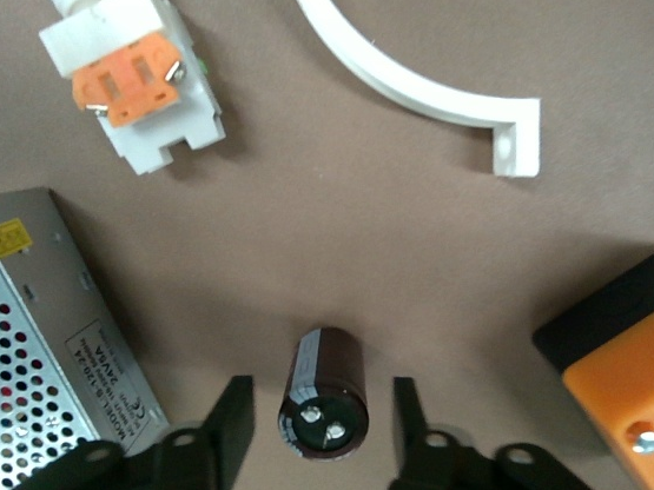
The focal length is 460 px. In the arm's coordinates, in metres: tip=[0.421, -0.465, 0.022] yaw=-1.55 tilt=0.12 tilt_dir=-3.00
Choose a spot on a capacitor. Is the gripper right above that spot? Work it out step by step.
Capacitor: at (323, 394)
Where the gripper would land: (321, 417)
Offset right in the picture ≈ 0.002 m
Offset up in the picture ≈ 0.020 m
Picture right, in the arm's axes = (cos(yaw), sin(yaw)) = (cos(-1.55), sin(-1.55)) = (0.021, -1.000)
Picture up, in the arm's axes = (-sin(yaw), cos(yaw)) = (1.000, 0.021)
Move = offset right * picture right + offset up * picture up = 0.002 * (0.021, -1.000) + 0.020 * (1.000, 0.021) = (0.020, -0.002) m
Goal = tip + move = (0.421, -0.465) + (0.020, -0.002) = (0.441, -0.467) m
Distance to move = sqrt(0.020^2 + (-0.002)^2) = 0.02010 m
Lined up (within 0.02 m)? 0.02010 >= 0.02, so no
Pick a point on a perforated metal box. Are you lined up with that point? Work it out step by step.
Perforated metal box: at (40, 358)
Where the gripper would land: (321, 417)
Offset right in the picture ≈ -0.090 m
Offset up in the picture ≈ 0.030 m
Picture right, in the arm's axes = (cos(yaw), sin(yaw)) = (cos(-1.55), sin(-1.55)) = (0.021, -1.000)
Picture up, in the arm's axes = (-sin(yaw), cos(yaw)) = (1.000, 0.021)
Move = offset right * picture right + offset up * picture up = -0.090 * (0.021, -1.000) + 0.030 * (1.000, 0.021) = (0.028, 0.091) m
Goal = tip + move = (0.421, -0.465) + (0.028, 0.091) = (0.449, -0.374) m
Distance to move = sqrt(0.028^2 + 0.091^2) = 0.095 m
Lined up (within 0.02 m)? 0.095 >= 0.02, so no
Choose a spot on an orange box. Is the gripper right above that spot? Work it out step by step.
Orange box: at (647, 371)
Where the gripper would land: (321, 417)
Offset right in the picture ≈ 0.103 m
Offset up in the picture ≈ 0.026 m
Picture right, in the arm's axes = (cos(yaw), sin(yaw)) = (cos(-1.55), sin(-1.55)) = (0.021, -1.000)
Picture up, in the arm's axes = (-sin(yaw), cos(yaw)) = (1.000, 0.021)
Move = offset right * picture right + offset up * picture up = 0.103 * (0.021, -1.000) + 0.026 * (1.000, 0.021) = (0.028, -0.102) m
Goal = tip + move = (0.421, -0.465) + (0.028, -0.102) = (0.449, -0.567) m
Distance to move = sqrt(0.028^2 + (-0.102)^2) = 0.106 m
Lined up (within 0.02 m)? 0.106 >= 0.02, so no
